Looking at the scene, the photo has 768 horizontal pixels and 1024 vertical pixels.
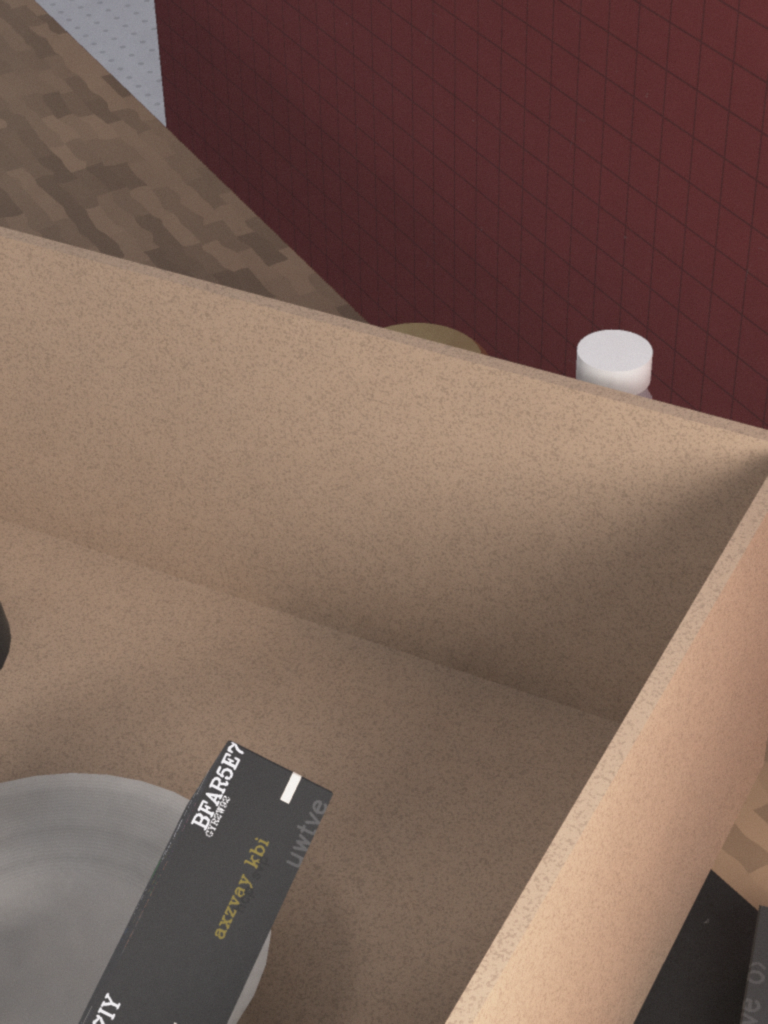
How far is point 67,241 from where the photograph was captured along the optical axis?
120.0cm

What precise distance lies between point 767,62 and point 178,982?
609mm

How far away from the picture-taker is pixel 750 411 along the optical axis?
1.143 m

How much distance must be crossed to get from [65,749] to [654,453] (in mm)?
285

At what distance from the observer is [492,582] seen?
85.6 centimetres

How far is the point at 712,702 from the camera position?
71.9 centimetres

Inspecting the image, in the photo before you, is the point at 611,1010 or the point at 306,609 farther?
the point at 306,609

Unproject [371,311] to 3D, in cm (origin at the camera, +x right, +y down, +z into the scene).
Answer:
(-1.0, -15.6, 156.4)

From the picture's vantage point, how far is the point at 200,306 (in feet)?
2.764

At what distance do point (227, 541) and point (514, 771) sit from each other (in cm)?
17.4

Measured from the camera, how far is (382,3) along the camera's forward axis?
1.380m

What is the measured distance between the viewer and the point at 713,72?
1069mm

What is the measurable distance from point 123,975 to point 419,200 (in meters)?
0.894

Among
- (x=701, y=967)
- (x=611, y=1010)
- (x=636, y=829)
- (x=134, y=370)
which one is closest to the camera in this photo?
(x=636, y=829)

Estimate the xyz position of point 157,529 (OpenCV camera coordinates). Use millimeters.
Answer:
(-105, 8, 938)

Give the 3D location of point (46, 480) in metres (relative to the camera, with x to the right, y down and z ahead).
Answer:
(-0.160, -0.015, 0.955)

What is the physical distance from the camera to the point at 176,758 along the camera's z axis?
2.814ft

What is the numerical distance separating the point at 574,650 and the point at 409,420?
0.405 feet

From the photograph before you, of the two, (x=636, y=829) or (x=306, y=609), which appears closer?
(x=636, y=829)

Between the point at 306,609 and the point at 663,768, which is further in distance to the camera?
the point at 306,609

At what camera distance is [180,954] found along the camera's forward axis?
62.4cm

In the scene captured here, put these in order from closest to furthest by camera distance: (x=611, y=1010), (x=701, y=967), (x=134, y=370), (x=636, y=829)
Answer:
1. (x=636, y=829)
2. (x=611, y=1010)
3. (x=701, y=967)
4. (x=134, y=370)

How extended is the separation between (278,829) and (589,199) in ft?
2.183
